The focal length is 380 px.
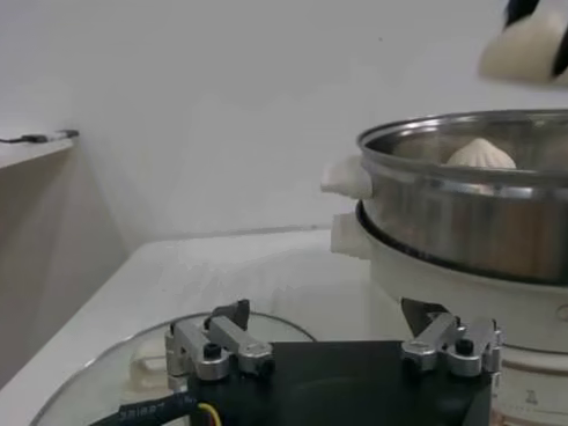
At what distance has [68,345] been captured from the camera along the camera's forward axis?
47.1 cm

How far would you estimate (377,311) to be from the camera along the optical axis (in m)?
0.366

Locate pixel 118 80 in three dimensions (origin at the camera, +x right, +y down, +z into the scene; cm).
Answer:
(-28.0, -22.5, 66.3)

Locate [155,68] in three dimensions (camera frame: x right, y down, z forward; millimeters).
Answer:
(-214, -241, 651)

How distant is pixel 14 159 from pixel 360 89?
545 mm

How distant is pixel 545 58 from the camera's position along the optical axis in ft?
0.876

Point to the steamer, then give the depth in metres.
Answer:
[511,232], 0.223 metres

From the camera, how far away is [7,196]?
74.3 cm

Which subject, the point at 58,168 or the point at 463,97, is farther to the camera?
the point at 58,168

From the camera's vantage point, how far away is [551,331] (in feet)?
0.784

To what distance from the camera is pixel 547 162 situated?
1.336 feet

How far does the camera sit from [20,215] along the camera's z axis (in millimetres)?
755

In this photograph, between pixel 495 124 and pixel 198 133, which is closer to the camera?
pixel 495 124

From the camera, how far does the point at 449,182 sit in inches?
9.34

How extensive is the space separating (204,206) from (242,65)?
0.263m

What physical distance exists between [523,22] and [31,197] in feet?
2.669

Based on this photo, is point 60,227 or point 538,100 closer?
point 538,100

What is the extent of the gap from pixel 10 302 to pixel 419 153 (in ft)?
2.837
